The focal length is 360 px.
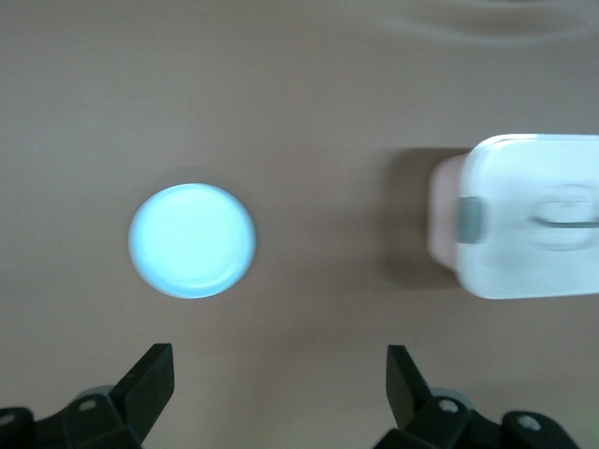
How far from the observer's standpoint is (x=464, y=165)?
50.9 centimetres

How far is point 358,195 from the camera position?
0.635 meters

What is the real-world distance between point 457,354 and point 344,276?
0.287 meters

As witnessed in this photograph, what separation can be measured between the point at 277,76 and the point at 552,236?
48.8 cm

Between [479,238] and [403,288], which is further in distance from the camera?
[403,288]

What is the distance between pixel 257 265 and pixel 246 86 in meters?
0.294

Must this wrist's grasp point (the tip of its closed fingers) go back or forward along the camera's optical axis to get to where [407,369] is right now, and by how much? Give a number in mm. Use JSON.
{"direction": "back", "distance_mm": 38}

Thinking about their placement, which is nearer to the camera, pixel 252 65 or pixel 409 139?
pixel 252 65

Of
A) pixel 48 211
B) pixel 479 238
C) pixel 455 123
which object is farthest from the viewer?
pixel 455 123

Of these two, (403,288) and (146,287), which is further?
(403,288)

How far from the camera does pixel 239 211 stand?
0.592 m

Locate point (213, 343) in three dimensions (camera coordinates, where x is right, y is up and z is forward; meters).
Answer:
(-0.153, -0.200, 0.627)

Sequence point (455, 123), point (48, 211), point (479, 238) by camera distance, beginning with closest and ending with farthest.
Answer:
1. point (479, 238)
2. point (48, 211)
3. point (455, 123)

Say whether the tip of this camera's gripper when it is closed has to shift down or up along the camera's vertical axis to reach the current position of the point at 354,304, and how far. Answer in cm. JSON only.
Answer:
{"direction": "down", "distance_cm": 7.6}

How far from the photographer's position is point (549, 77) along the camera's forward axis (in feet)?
2.177

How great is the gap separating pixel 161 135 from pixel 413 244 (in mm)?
469

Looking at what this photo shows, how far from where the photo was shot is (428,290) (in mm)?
680

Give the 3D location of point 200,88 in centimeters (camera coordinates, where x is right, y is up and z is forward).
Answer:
(-16.1, 22.1, 57.0)

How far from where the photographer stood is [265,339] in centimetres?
64.1

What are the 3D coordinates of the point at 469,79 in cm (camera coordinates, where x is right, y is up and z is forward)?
(29.7, 26.6, 64.0)

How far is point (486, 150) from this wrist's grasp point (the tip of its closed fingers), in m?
0.455

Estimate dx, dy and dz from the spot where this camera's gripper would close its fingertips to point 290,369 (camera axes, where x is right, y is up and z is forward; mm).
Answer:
(-11, -193, 492)

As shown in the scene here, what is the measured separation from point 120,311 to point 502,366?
2.403ft

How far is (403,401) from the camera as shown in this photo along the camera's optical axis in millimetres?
127

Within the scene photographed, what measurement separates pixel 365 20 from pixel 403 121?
6.99 inches

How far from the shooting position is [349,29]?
1.954 ft

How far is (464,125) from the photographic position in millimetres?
649
